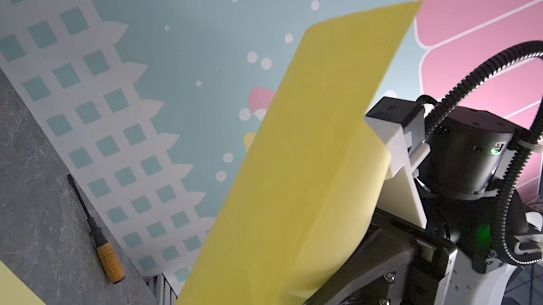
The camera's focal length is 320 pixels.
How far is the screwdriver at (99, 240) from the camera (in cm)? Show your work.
Real size ≈ 16.1 cm
Edge pixels: (68, 175), (119, 281)
Size in the image = √((119 − 68)² + (281 − 175)²) = 118 px
Distance from the camera = focal length × real size ÷ size in the image = 320 × 16.1 ÷ 118 = 43.7 cm
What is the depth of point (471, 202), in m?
0.28
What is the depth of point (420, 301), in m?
0.24
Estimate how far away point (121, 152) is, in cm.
56.7
